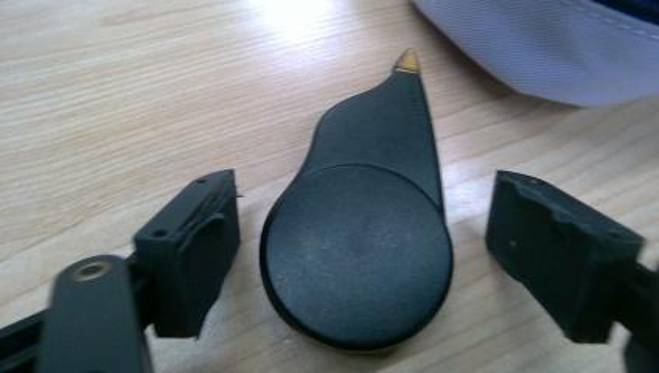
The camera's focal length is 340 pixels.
closest between the case near (544, 47) and the point at (491, 142):
the case near (544, 47)
